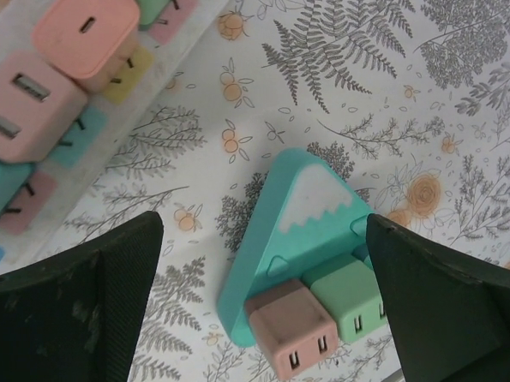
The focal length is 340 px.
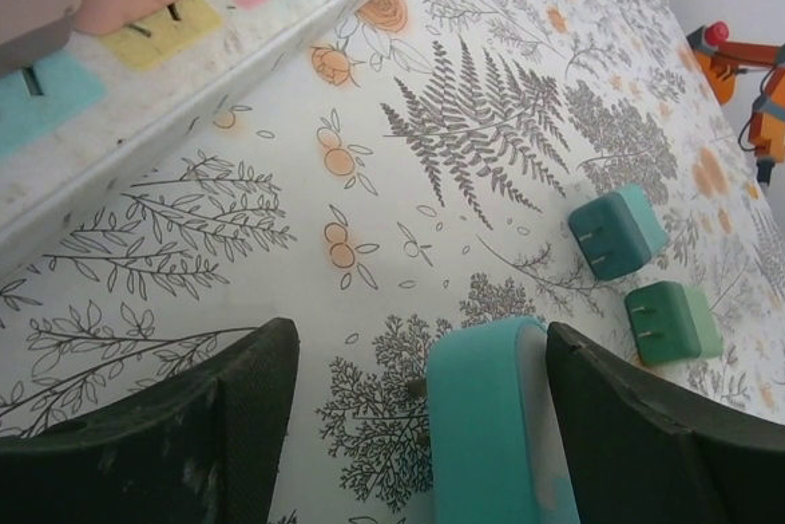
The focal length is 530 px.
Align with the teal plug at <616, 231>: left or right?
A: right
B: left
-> A: right
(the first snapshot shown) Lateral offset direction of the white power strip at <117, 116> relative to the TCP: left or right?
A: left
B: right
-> A: left
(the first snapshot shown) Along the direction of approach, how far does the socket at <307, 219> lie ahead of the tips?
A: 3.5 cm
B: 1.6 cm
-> A: 3.5 cm
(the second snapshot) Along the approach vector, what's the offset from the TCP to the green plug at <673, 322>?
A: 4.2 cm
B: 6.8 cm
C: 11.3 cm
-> B: 6.8 cm
